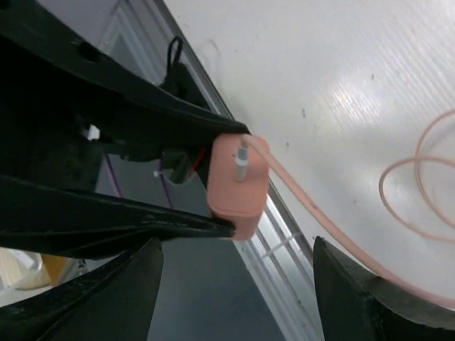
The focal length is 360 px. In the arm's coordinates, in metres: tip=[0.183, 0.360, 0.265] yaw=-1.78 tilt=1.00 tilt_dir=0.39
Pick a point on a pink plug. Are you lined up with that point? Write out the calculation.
Pink plug: at (238, 182)
Spot straight below the gripper: (420, 199)
Offset right in the image ≈ -0.012 m
Offset up in the image ≈ 0.026 m
Image right, in the arm's axes = (cos(yaw), sin(yaw)) = (cos(-1.78), sin(-1.78)) = (-0.208, -0.978)
Image up, in the arm's axes = (-sin(yaw), cos(yaw)) = (0.978, -0.208)
Move = offset right * image right + offset up * image up = -0.012 * (-0.208, -0.978) + 0.026 * (0.978, -0.208) = (0.028, 0.006) m
Goal = tip + move = (0.183, 0.360) + (0.028, 0.006) = (0.211, 0.366) m
Distance to move = sqrt(0.028^2 + 0.006^2) = 0.029 m
Lined up (within 0.02 m)? 0.029 >= 0.02, so no
